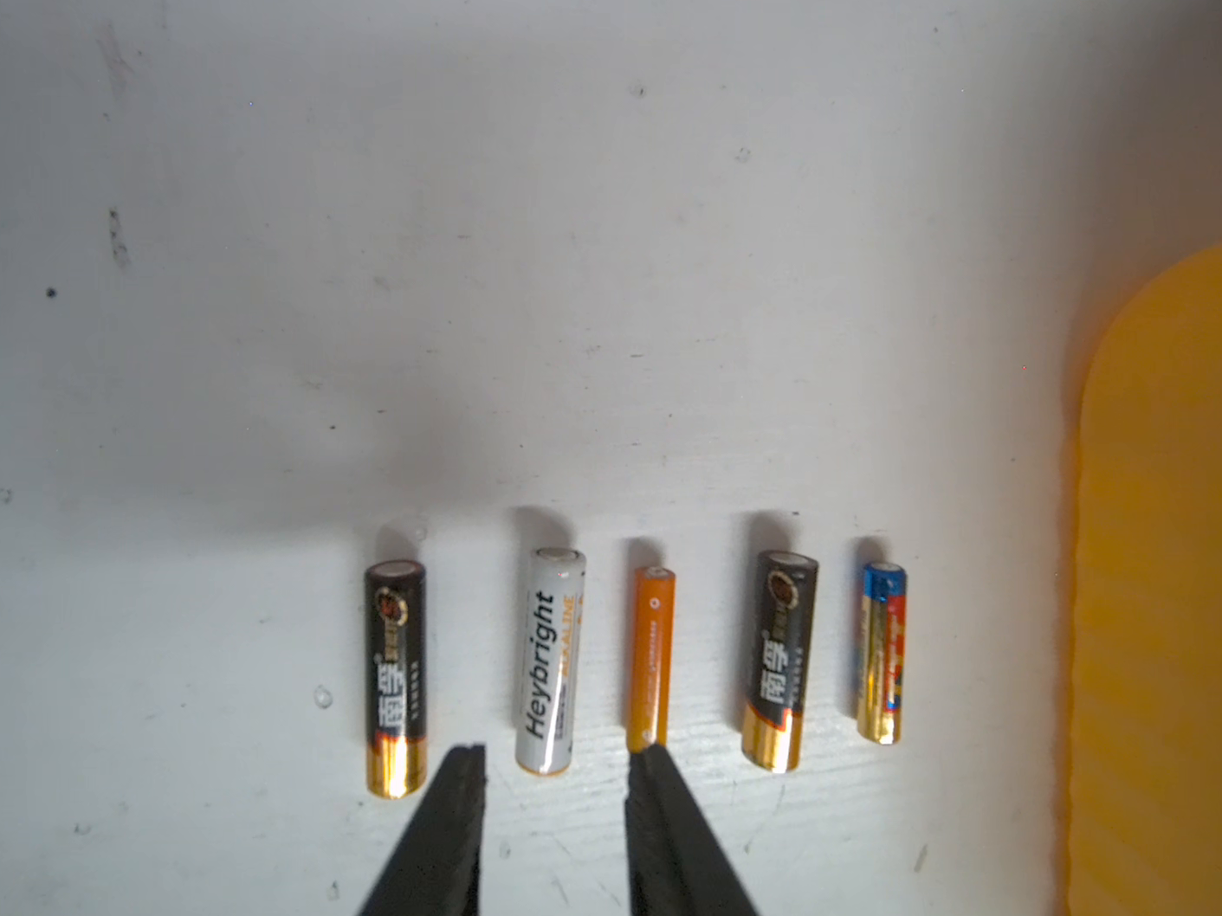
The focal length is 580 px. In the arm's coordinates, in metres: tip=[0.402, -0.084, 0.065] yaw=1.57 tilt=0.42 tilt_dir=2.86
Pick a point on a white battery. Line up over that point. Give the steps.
White battery: pixel (549, 660)
Spot straight below the gripper: (542, 663)
Gap right in the image ≈ 0.002 m
Gap up in the image ≈ 0.000 m
Image right, in the arm's axes = (cos(yaw), sin(yaw)) = (cos(1.57), sin(1.57)) = (0.001, 1.000)
Image up, in the arm's axes = (-sin(yaw), cos(yaw)) = (-1.000, 0.001)
Move = gap right × image right + gap up × image up = 0.002 × (0.001, 1.000) + 0.000 × (-1.000, 0.001) = (0.000, 0.002) m
Target = tip + move = (0.402, -0.084) + (0.000, 0.002) = (0.402, -0.082) m
Length of the move = √(0.000² + 0.002²) = 0.002 m
Lined up before the move (within 0.02 m)? 0.002 < 0.02, so yes
